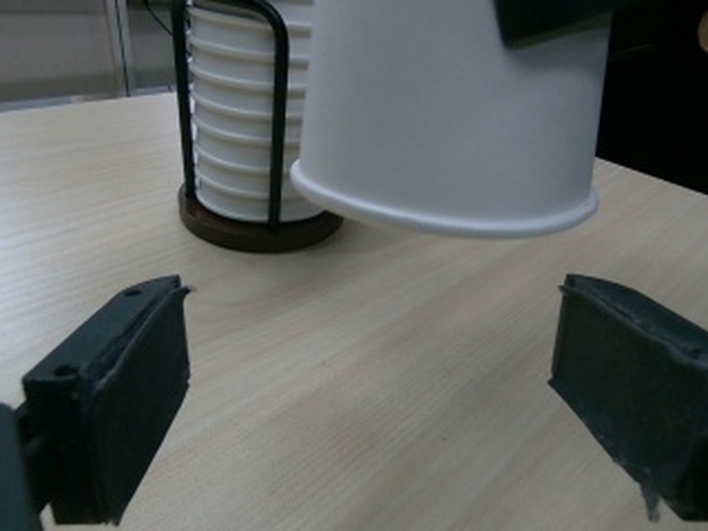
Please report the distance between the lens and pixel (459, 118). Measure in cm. ~10.9 cm
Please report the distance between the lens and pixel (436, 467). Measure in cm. ~17.4 cm
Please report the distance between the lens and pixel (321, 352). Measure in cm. ~21.5 cm
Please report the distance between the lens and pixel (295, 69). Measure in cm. ~23.0 cm
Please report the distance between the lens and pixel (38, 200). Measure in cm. ~29.6 cm
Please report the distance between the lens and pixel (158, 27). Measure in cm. ~152.1 cm
